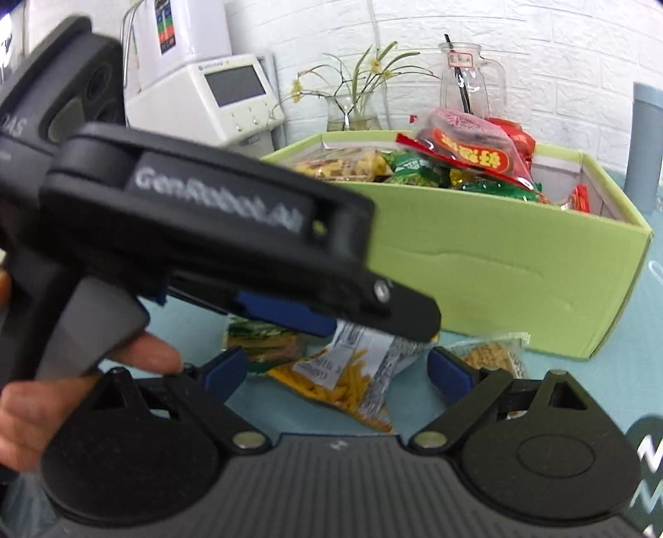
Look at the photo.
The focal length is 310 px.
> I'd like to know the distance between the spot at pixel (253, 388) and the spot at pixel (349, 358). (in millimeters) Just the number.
66
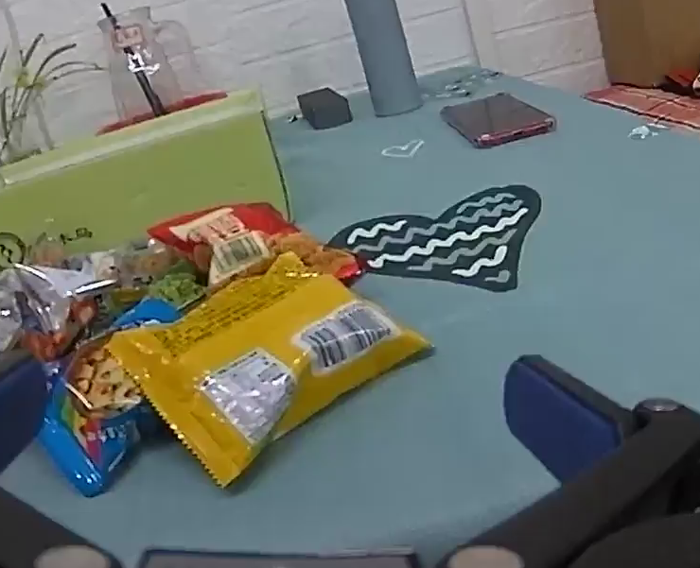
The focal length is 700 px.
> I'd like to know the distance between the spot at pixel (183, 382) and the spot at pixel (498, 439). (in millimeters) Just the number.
127
